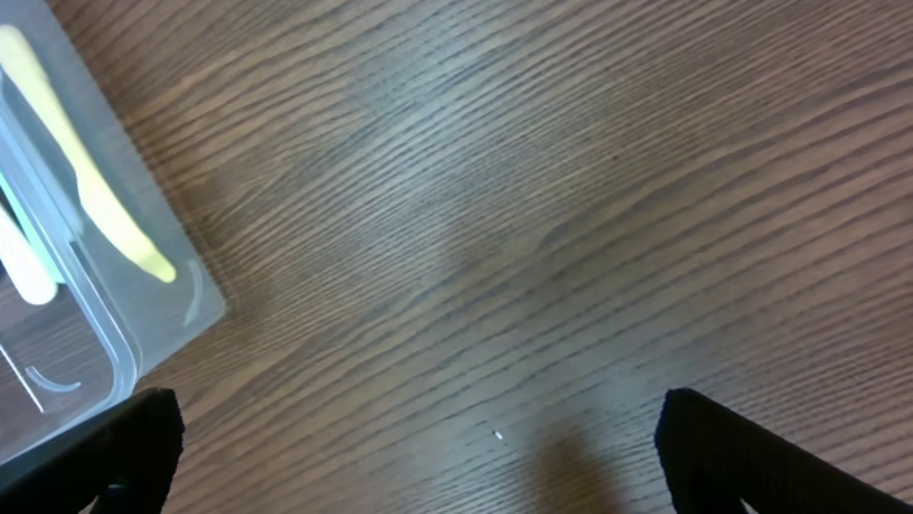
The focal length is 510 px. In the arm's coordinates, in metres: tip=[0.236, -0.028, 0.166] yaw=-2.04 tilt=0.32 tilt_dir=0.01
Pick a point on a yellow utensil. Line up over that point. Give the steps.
Yellow utensil: at (14, 53)
Where the gripper would land: (463, 250)
Offset right in the picture ~ -0.262 m
Offset up in the picture ~ 0.106 m
Picture right, in the arm's axes = (cos(yaw), sin(yaw)) = (cos(-2.04), sin(-2.04)) = (-0.452, -0.892)
Picture up, in the arm's axes = (-sin(yaw), cos(yaw)) = (0.892, -0.452)
Move = offset right * picture right + offset up * picture up = -0.262 * (-0.452, -0.892) + 0.106 * (0.892, -0.452) = (0.213, 0.186) m
Goal = tip + move = (0.236, -0.028) + (0.213, 0.186) = (0.449, 0.158) m
Distance to move = sqrt(0.213**2 + 0.186**2) = 0.283 m
Lined up before the move (within 0.02 m)? 0.283 >= 0.02, so no
